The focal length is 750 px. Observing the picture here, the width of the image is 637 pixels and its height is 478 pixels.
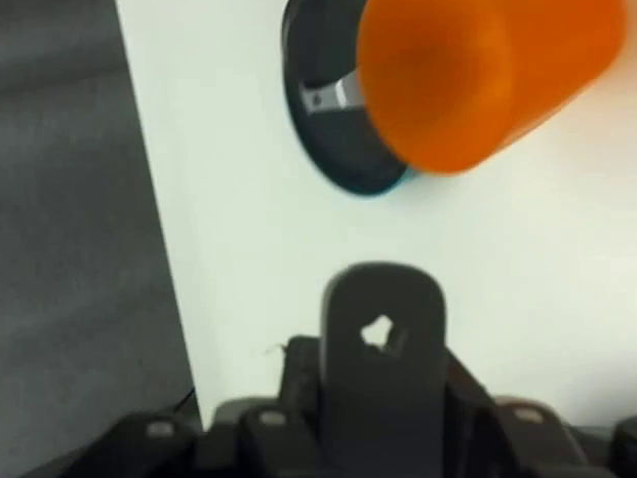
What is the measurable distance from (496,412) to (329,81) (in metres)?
0.294

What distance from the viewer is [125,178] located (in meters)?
1.291

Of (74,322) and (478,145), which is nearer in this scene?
(478,145)

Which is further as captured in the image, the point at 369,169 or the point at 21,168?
the point at 21,168

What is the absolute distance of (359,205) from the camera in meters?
0.489

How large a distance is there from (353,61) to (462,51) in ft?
0.195

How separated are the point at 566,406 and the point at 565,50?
194 mm

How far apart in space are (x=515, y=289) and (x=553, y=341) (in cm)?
3.2

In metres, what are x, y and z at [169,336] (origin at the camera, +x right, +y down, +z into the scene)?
(-0.291, 0.191, 1.438)

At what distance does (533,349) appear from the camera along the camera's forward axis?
1.337 feet

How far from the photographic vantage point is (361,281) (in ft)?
0.496

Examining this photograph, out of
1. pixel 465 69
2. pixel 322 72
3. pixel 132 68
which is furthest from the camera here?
pixel 132 68

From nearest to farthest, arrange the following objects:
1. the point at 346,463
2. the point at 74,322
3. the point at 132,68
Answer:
the point at 346,463
the point at 132,68
the point at 74,322

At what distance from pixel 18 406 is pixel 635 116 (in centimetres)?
121.8

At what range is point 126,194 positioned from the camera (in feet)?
4.273

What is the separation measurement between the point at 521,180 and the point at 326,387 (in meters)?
0.259

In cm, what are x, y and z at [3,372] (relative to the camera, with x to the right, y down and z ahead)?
(-55.3, 23.5, 125.5)

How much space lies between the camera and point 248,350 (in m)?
0.693

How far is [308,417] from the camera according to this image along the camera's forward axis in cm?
14.6

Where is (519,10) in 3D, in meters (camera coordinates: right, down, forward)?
(0.067, -0.077, 0.272)

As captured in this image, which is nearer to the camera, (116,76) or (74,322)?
(116,76)

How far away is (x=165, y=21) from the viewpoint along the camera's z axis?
617mm

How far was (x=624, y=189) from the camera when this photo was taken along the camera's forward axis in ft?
1.119
